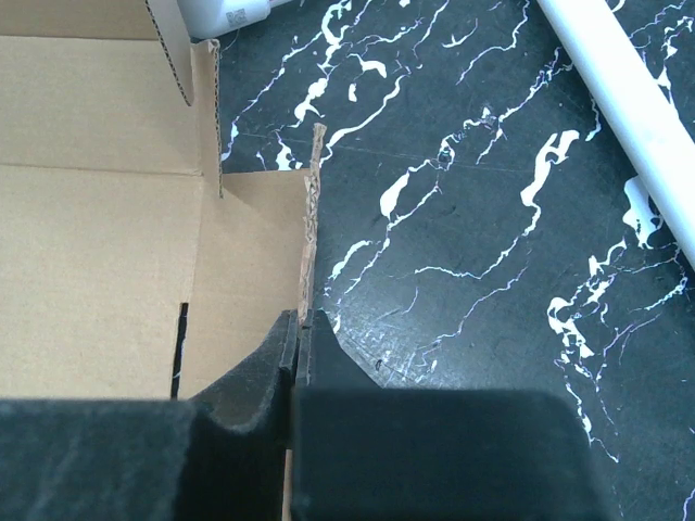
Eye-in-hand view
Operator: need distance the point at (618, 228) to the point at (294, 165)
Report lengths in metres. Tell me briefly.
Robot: Looks like 0.169 metres.
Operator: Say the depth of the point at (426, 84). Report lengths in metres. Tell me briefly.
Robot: It's 0.264 metres away.
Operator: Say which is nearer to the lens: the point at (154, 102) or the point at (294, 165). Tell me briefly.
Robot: It looks like the point at (154, 102) is nearer.
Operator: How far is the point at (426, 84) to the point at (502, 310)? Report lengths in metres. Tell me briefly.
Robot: I'd say 0.130 metres.
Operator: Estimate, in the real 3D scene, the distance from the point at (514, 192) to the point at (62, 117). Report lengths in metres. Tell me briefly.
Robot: Somewhere around 0.228 metres.
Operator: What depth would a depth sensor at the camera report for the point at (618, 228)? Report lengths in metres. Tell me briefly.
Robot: Depth: 0.245 metres.
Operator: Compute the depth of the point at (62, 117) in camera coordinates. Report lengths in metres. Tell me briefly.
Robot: Estimated at 0.219 metres.
